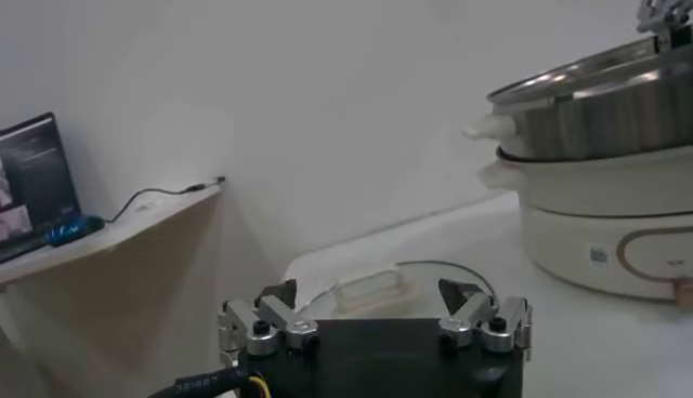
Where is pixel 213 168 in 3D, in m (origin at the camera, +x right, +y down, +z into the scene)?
(-0.285, -0.079, 0.766)

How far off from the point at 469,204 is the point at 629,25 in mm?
421

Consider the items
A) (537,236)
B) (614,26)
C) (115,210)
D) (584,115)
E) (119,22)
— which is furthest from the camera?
(115,210)

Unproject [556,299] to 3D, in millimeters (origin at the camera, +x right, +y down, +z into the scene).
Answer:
(220, 99, 372)

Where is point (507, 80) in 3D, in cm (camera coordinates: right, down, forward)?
(30.4, -23.5, 67.3)

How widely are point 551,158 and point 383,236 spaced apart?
1.385 ft

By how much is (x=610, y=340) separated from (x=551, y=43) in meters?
0.56

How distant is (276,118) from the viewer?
28.67 inches

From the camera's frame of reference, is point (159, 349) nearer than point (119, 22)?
No

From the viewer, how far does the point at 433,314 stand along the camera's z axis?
424 mm

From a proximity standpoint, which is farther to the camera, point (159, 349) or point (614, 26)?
point (159, 349)

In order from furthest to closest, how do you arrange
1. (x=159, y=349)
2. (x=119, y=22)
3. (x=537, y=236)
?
(x=159, y=349) → (x=119, y=22) → (x=537, y=236)

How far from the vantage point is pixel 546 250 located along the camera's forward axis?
1.280 feet

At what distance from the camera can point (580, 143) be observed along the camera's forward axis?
30.7 centimetres

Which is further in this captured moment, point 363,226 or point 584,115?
point 363,226

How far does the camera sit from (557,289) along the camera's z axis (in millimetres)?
386

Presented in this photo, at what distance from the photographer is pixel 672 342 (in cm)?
28.1

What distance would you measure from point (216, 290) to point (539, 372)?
722 mm

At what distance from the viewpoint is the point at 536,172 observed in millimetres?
353

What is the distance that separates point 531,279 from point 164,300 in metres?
0.80

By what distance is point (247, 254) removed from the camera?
31.92 inches

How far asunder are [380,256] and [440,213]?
0.628ft

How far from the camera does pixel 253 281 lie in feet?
2.71
